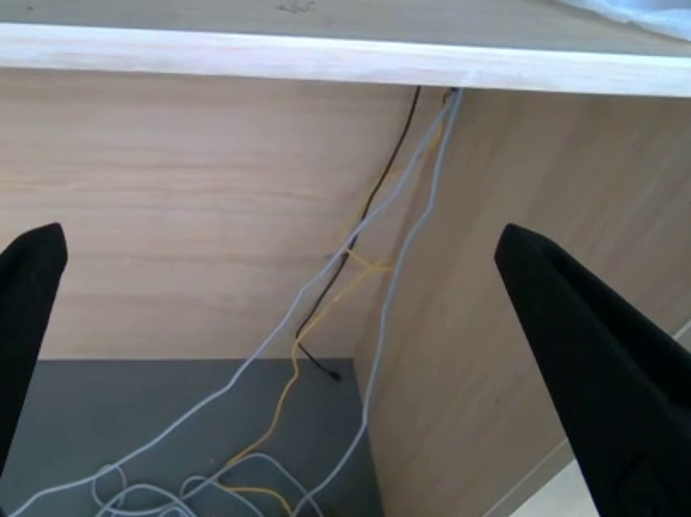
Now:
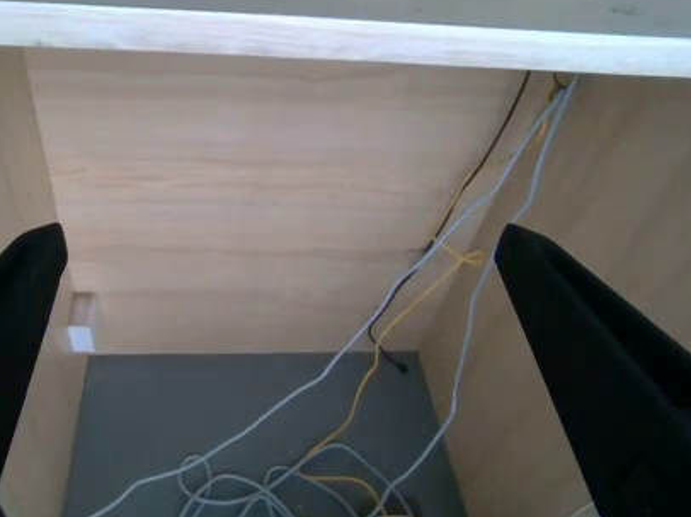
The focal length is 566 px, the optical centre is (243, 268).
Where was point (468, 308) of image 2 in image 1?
[388, 317]
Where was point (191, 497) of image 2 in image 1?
[102, 507]
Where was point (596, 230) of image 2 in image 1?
[483, 240]
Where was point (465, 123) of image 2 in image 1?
[364, 129]
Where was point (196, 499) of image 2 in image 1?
[107, 509]
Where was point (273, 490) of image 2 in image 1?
[187, 501]
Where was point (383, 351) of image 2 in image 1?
[312, 358]
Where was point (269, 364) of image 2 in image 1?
[197, 371]
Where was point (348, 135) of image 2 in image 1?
[244, 140]
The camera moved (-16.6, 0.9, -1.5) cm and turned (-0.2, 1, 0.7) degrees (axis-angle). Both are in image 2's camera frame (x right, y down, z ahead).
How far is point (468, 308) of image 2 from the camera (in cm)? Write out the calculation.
In image 1: (388, 317)
Lens distortion: small
Without the rotation = (388, 317) rotated by (0.2, -1, -0.7) degrees = (378, 313)
Shift in x = 378 - 468 = -90 px
Pixels from centre = 378 - 243 = 135 px
Depth = (focal length · move right - pixels from centre · move ahead) / shift = (566 · (-16.6) - 135 · (-1.5)) / (-90) = (-9395.6 - (-202.5)) / (-90) = -9193.1 / (-90) = 102.1 cm
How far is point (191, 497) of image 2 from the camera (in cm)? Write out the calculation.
In image 1: (102, 507)
Lens distortion: small
Without the rotation = (102, 507) rotated by (0.2, -1, -0.7) degrees = (95, 508)
Shift in x = 95 - 191 = -96 px
Pixels from centre = 95 - 243 = -148 px
Depth = (focal length · move right - pixels from centre · move ahead) / shift = (566 · (-16.6) - (-148) · (-1.5)) / (-96) = (-9395.6 - 222) / (-96) = -9617.6 / (-96) = 100.2 cm
